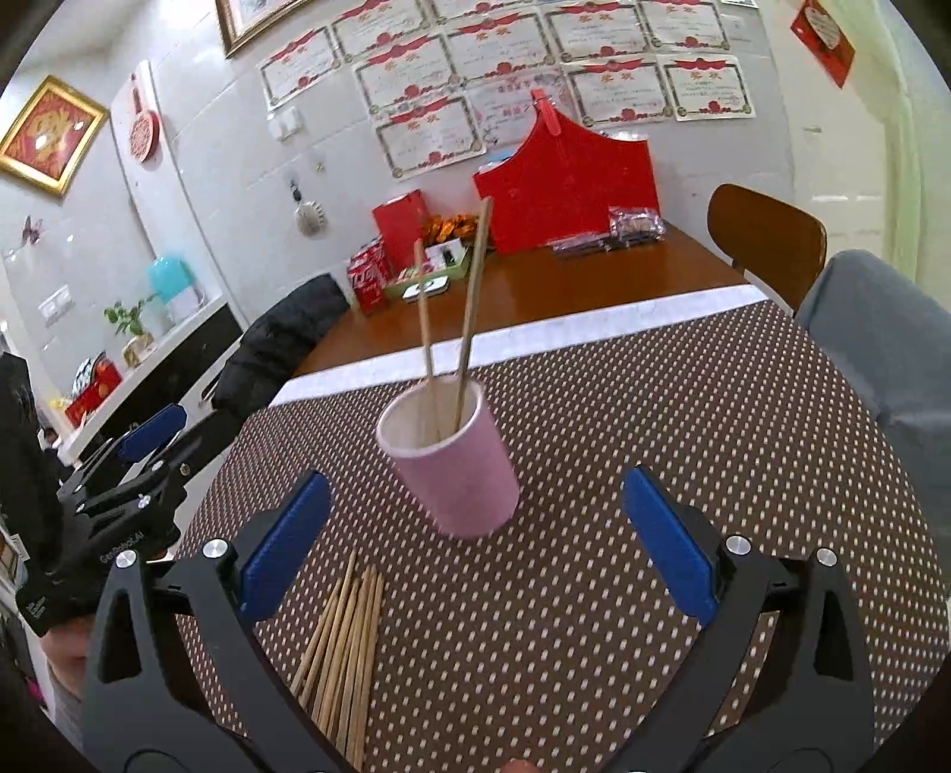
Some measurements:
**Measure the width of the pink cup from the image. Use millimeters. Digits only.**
77

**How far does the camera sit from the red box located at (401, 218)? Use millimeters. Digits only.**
874

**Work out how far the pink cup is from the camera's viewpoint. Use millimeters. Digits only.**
243

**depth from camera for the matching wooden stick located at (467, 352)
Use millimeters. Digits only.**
267

